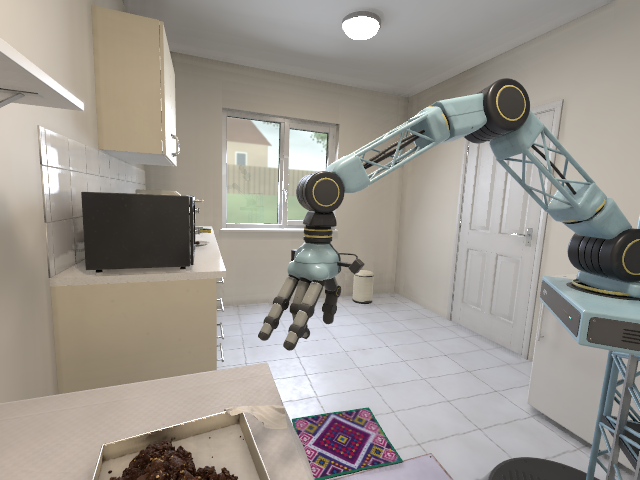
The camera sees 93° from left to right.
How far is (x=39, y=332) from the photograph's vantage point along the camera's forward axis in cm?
104.8

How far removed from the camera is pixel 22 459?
0.548 m

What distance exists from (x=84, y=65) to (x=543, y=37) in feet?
10.236

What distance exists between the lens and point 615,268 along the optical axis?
0.741 meters

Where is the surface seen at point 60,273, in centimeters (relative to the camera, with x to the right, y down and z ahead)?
(-101.2, 13.1, 118.6)

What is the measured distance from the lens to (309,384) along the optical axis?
2054 millimetres

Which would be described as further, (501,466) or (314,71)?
(314,71)

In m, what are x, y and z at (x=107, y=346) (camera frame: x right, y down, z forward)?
(-0.846, 0.424, 1.212)

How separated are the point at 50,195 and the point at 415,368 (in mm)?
2380

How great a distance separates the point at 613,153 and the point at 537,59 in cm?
99.8

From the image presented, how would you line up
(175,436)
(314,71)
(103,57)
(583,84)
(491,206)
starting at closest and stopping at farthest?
(175,436) < (103,57) < (583,84) < (491,206) < (314,71)

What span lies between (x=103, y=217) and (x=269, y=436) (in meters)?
1.047

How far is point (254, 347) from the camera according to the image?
252.9 centimetres

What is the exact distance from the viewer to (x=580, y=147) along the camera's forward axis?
2.156 meters

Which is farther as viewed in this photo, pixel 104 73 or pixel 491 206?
pixel 491 206

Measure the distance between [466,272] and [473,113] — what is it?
2787 mm

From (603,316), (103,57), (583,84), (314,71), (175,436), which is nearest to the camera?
(175,436)

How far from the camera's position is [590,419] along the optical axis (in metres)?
1.573

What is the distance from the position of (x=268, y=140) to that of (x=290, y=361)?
3.838 meters

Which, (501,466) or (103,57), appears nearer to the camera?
(501,466)

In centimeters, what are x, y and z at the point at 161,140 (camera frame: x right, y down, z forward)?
(-91.4, -57.4, 175.4)

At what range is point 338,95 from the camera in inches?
141.58

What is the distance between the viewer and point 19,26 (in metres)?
0.947
